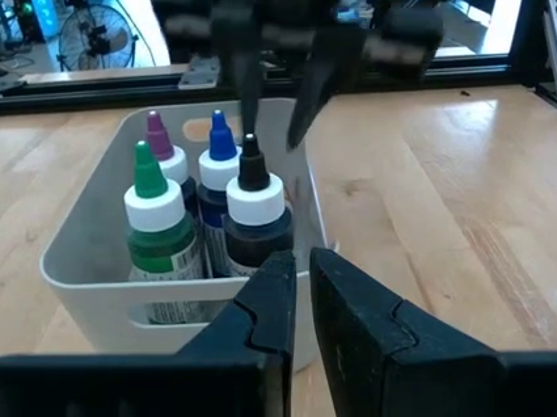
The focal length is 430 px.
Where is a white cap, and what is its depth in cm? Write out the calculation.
Position in the image: (256, 206)
Endpoints: (229, 203), (283, 197)
Size in the image = sqrt((283 - 229)^2 + (203 - 197)^2) = 54 px
True size: about 2.5 cm
Depth = focal length * true size / size in the image = 430 * 2.5 / 54 = 19.9 cm
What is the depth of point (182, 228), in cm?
20.4
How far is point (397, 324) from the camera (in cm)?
6.6
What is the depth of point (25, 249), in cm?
32.7
